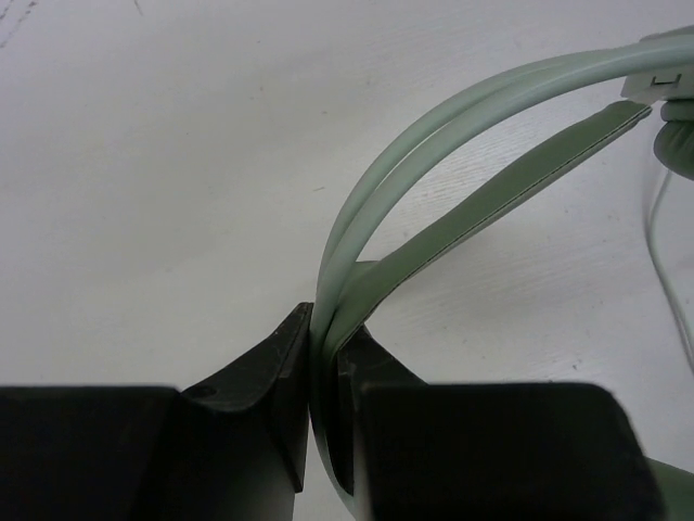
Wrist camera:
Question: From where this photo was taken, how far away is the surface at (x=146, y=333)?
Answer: Its depth is about 14.8 inches.

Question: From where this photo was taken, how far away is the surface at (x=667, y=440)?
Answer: Its depth is about 13.7 inches.

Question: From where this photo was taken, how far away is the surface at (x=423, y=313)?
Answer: Its depth is about 14.2 inches.

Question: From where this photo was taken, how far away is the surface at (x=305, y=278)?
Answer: Its depth is about 14.4 inches.

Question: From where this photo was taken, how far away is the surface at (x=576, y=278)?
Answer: Its depth is about 13.8 inches.

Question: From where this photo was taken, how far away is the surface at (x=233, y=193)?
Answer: Its depth is about 14.5 inches.

